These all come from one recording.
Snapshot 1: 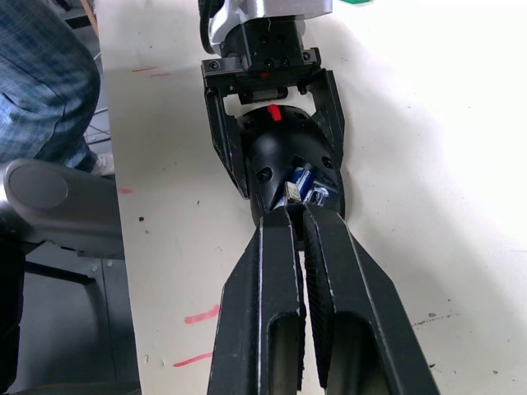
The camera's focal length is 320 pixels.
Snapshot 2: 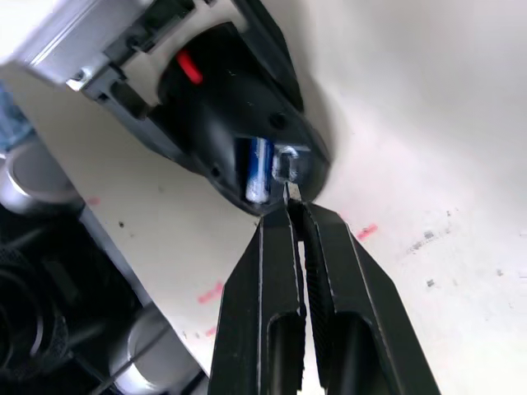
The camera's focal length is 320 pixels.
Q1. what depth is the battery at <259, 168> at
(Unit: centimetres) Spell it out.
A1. seventeen centimetres

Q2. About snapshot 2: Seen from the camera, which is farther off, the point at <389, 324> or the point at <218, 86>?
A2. the point at <218, 86>

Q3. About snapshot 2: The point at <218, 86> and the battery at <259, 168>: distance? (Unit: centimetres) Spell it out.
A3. five centimetres

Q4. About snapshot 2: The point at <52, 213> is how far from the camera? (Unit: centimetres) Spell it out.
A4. thirty-six centimetres

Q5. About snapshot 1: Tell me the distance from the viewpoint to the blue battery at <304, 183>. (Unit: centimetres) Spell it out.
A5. nineteen centimetres

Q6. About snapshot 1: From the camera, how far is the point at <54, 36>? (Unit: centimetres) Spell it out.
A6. fifty-four centimetres

